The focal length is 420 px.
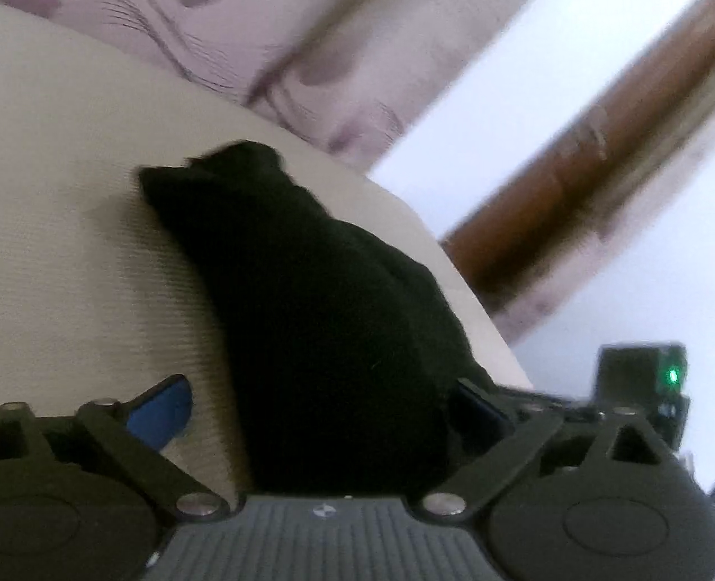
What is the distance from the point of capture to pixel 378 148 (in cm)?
60.1

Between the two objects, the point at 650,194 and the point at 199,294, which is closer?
the point at 199,294

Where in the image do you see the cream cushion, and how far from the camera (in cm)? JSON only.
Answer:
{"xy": [19, 244], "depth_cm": 11.4}

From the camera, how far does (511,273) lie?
1321mm

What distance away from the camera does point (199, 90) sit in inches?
14.90

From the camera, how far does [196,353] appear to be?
157 mm

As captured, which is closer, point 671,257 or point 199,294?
point 199,294

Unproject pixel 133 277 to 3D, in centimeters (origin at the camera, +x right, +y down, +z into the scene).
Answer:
(-9.2, -0.5, 15.6)

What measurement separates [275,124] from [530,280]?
106.5 centimetres

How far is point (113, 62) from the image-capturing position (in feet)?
0.884

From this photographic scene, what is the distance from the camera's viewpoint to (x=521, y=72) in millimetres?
650

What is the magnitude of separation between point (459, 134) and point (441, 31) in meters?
0.279

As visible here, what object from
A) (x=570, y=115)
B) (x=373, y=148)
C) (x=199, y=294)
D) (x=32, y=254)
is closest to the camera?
(x=32, y=254)

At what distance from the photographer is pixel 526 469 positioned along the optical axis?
73 millimetres

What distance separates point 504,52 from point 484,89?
3.11 inches

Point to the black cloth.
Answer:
(328, 313)

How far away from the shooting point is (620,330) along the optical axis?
145.2cm

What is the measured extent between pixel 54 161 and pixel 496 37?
57.9 centimetres

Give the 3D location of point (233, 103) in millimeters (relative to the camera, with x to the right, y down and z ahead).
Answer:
(-136, -209, 421)
